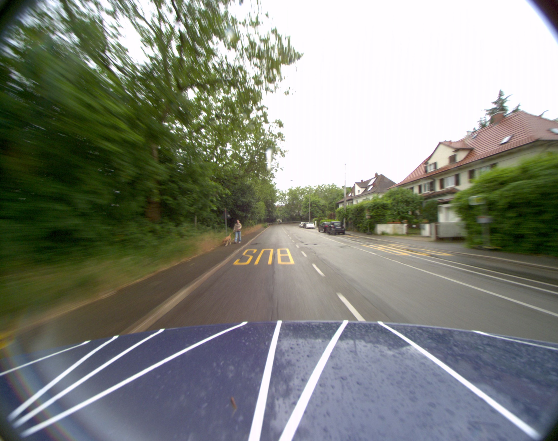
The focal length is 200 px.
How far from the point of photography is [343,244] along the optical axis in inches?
534

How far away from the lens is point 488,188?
8.91 metres

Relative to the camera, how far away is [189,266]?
7.12 metres

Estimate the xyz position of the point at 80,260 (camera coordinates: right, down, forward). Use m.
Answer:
(-5.75, 1.07, 5.65)

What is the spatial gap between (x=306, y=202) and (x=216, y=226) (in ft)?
170

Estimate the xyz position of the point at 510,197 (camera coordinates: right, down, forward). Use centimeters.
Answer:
(905, -99, 770)

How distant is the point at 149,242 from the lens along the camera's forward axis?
8.03 m

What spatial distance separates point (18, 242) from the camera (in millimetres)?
3733

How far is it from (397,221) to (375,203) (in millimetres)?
2749

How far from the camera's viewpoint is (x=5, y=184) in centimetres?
402

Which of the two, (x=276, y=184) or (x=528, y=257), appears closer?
(x=528, y=257)

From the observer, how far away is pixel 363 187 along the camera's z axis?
46.4 metres

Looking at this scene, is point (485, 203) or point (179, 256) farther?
point (485, 203)

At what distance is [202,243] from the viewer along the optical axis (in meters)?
10.1

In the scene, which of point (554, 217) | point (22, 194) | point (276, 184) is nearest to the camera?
point (22, 194)

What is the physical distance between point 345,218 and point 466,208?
1900 cm

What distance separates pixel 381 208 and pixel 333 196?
2433 inches

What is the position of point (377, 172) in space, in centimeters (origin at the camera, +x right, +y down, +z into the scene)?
(2288, -1187, 4614)

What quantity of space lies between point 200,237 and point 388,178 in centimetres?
4376

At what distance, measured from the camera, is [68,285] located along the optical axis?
3.84 meters

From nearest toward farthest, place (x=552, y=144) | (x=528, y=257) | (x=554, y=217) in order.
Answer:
(x=554, y=217), (x=528, y=257), (x=552, y=144)

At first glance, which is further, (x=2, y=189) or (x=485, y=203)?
(x=485, y=203)

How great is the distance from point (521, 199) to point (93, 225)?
15157 mm
